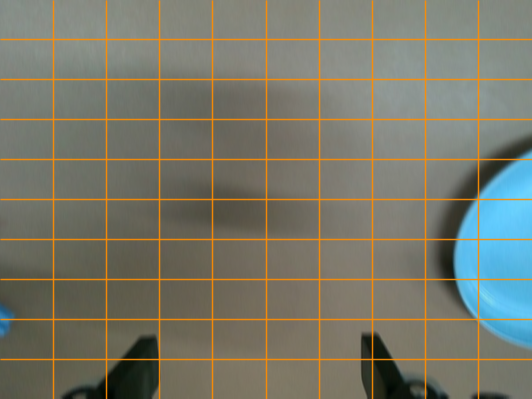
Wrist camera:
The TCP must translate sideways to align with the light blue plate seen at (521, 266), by 9.0 inches to the right.
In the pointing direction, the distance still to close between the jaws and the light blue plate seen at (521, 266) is 5.6 inches.
